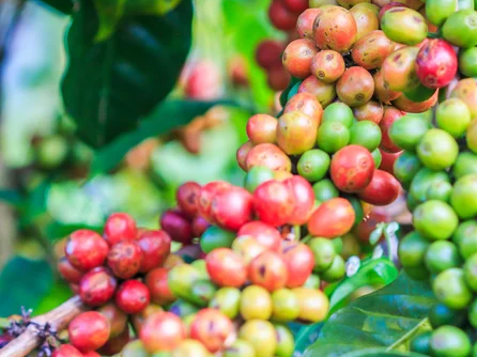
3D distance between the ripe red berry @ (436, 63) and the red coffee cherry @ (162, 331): 0.109 m
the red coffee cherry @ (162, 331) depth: 0.355 m
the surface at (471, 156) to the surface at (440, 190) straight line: 0.014 m
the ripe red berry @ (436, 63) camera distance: 0.375 m
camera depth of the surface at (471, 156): 0.373 m
